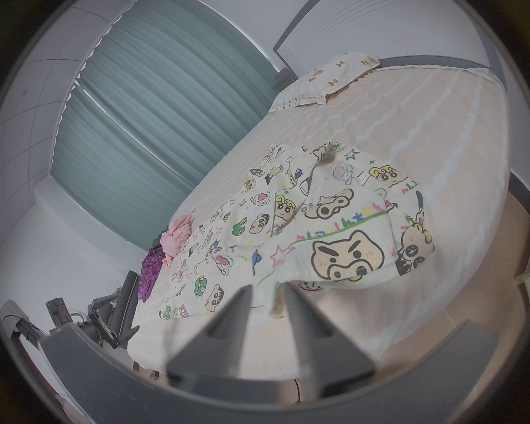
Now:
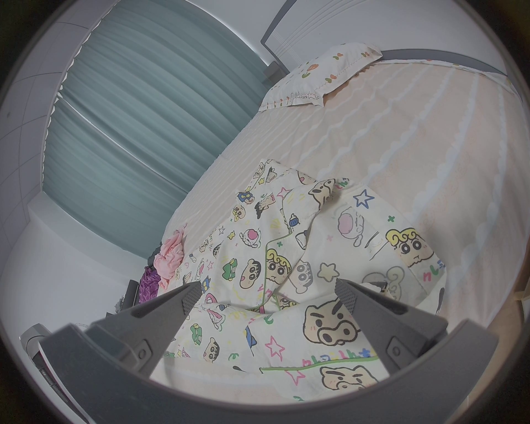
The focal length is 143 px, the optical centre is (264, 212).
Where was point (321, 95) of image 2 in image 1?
[324, 95]
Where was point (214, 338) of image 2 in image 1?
[220, 284]
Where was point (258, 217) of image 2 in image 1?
[268, 183]
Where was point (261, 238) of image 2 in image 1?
[270, 197]
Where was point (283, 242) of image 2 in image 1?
[290, 191]
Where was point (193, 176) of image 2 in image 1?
[201, 171]
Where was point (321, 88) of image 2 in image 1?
[324, 89]
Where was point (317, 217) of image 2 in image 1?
[316, 168]
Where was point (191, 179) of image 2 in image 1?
[199, 174]
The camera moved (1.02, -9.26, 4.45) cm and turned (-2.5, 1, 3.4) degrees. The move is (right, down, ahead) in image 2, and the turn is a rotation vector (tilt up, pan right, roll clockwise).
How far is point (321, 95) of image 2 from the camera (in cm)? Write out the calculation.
In image 1: (324, 95)
Lens distortion: too large to triangulate
Estimated depth ≈ 33.0 cm
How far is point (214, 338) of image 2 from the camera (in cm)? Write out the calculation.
In image 1: (220, 284)
Lens distortion: too large to triangulate
Estimated depth ≈ 18.6 cm
